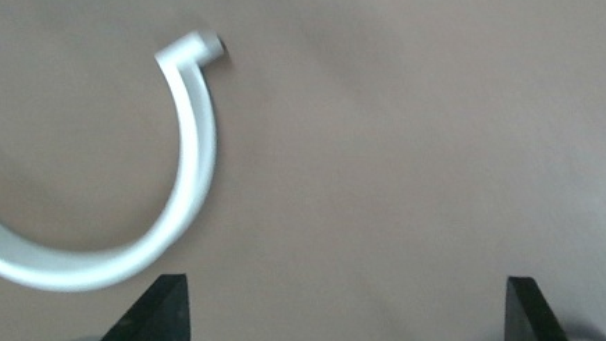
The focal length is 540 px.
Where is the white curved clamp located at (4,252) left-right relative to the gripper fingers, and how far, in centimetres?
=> 19.6 cm left
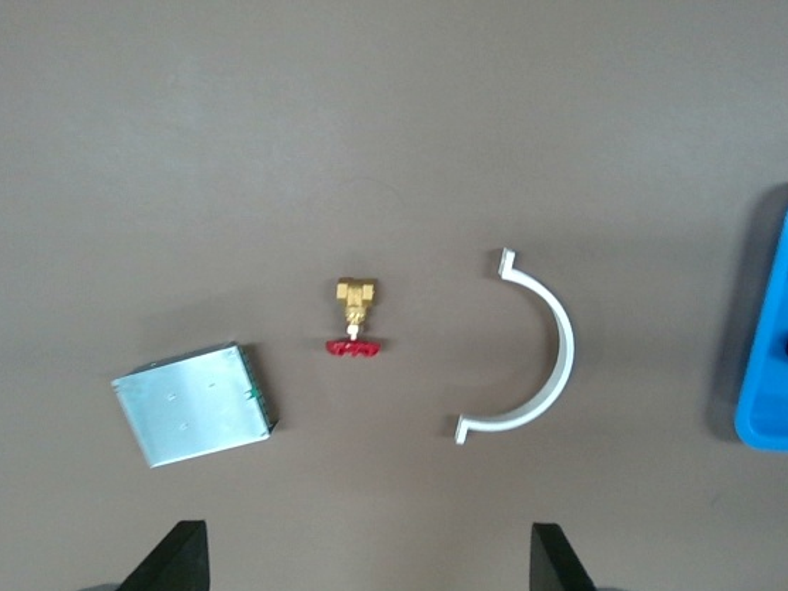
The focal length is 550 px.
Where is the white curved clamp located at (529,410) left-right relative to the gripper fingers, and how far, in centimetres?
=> 13.6 cm right
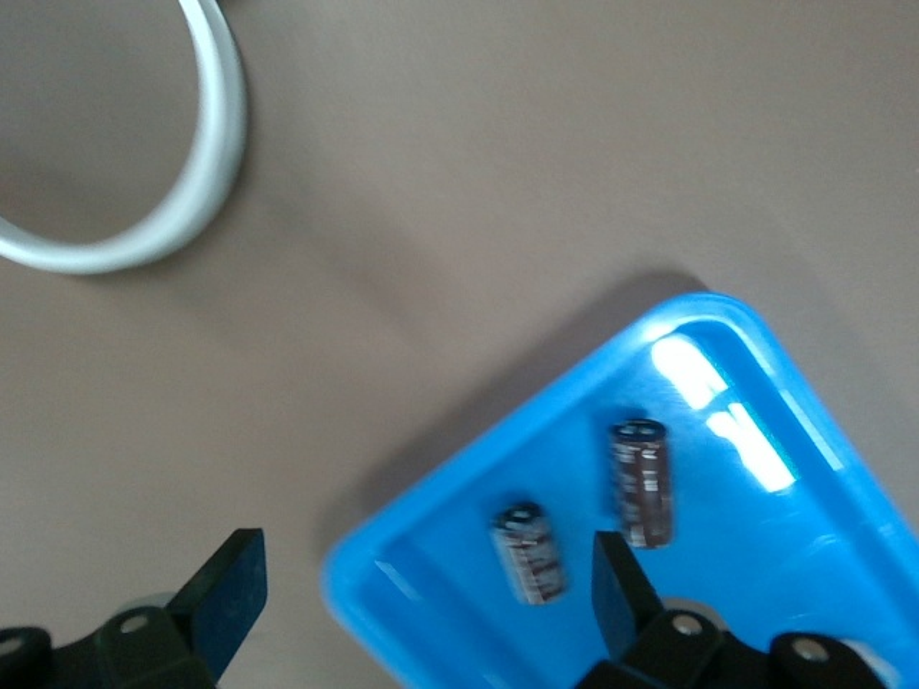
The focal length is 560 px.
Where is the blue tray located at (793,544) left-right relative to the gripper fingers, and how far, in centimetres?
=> 19.7 cm right
